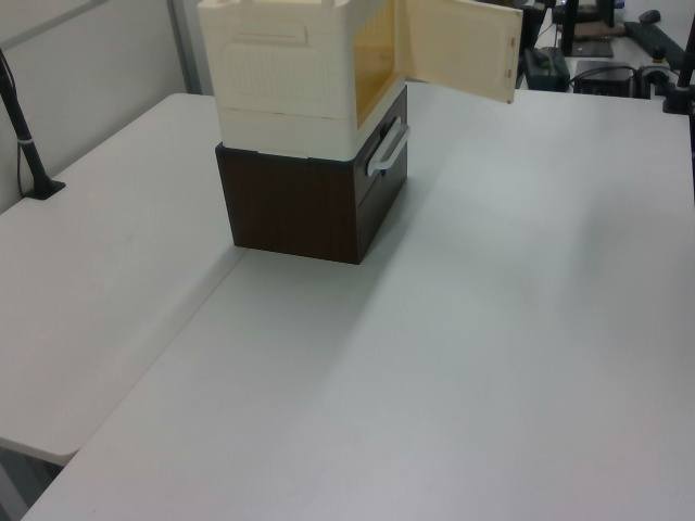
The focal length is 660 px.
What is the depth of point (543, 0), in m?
1.056
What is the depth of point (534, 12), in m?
1.093
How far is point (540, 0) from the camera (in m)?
1.068
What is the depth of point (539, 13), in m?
1.085
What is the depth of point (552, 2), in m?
1.161
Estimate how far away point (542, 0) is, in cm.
105.9
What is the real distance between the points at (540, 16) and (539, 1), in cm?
2.5
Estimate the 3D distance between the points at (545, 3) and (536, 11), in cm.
1.8
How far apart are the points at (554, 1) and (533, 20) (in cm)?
9.9
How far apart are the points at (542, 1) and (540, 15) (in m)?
0.023
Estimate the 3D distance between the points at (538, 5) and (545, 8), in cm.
1.4
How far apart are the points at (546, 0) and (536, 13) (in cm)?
3.5
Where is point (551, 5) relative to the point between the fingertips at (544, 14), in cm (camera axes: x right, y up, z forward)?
2.0, 2.6, 2.9
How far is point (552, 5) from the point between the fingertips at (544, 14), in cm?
4.4
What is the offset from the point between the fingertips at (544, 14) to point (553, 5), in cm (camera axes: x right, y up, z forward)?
2.3, 2.5, 2.7
